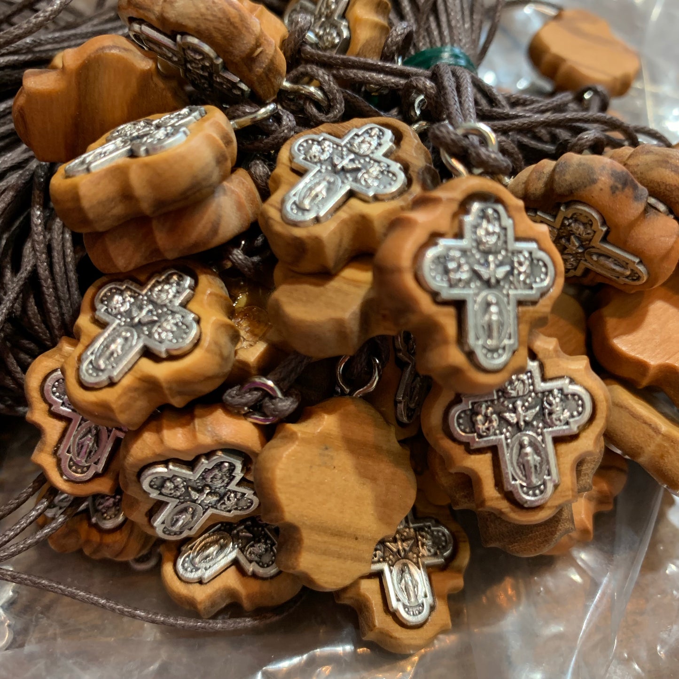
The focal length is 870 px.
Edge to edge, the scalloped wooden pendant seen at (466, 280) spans 0.9 in.
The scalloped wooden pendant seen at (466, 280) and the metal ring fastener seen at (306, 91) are 1.9 in apart.
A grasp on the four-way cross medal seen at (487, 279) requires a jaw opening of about 0.7 in.
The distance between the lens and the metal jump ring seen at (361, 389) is 5.3 in.
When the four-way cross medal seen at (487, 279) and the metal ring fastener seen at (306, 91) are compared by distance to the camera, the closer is the four-way cross medal.
